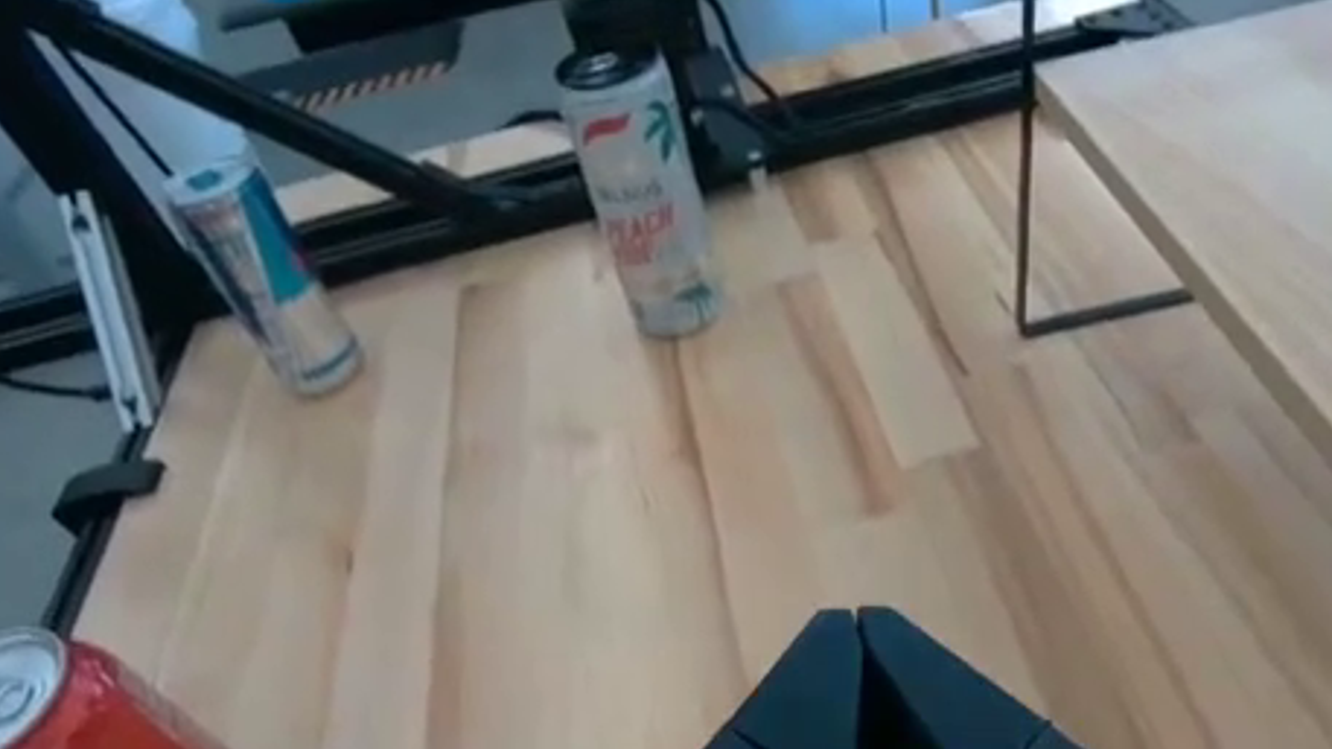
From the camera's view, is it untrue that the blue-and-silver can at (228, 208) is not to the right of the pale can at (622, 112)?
No
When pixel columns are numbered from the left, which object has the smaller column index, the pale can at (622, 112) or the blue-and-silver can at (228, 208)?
The blue-and-silver can
